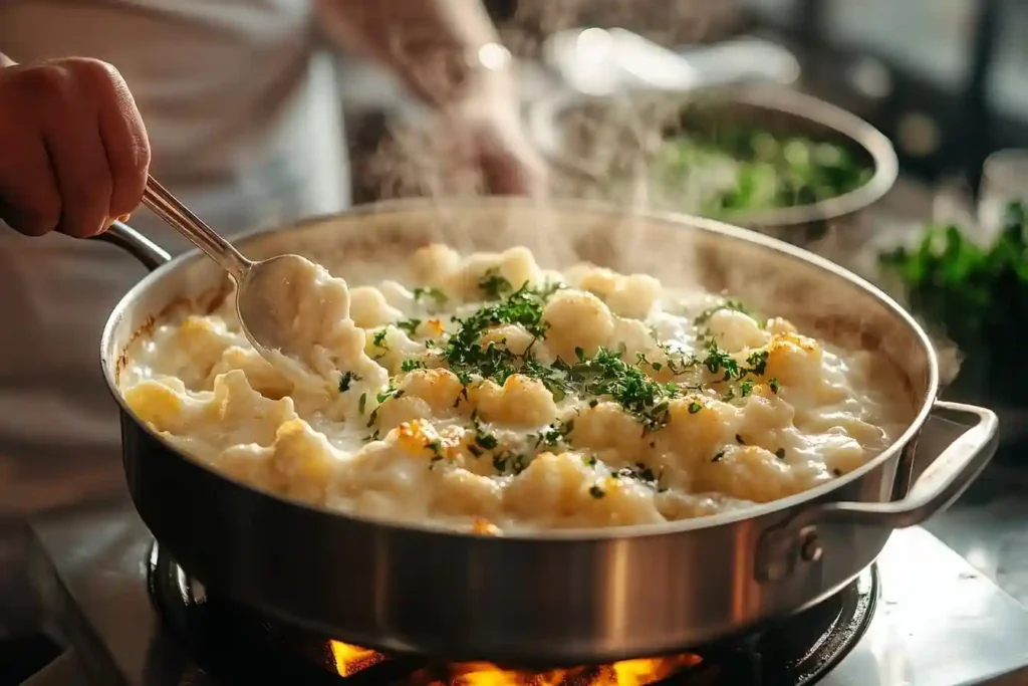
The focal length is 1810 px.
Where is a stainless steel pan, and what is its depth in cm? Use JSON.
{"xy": [575, 563], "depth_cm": 55.9}
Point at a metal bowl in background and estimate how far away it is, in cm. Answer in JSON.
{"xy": [639, 132], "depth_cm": 111.7}
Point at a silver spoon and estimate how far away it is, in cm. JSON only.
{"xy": [246, 274], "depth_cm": 70.7}
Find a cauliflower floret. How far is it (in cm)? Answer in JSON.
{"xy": [746, 474], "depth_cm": 63.5}
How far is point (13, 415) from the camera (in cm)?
83.6
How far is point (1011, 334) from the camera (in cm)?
85.1
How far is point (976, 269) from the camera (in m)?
0.887
